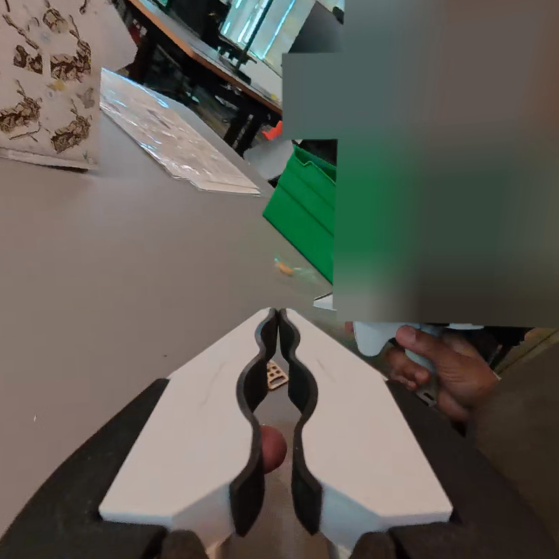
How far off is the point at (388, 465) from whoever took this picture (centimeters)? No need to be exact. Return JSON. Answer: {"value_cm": 7}
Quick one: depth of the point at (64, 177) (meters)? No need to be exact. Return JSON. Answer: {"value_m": 0.33}
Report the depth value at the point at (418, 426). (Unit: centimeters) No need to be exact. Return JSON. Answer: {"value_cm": 8}
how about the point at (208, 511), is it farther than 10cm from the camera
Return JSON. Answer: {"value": false}
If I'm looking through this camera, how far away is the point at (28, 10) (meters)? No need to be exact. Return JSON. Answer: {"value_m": 0.30}
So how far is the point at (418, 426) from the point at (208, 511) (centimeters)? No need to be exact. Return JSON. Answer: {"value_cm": 5}
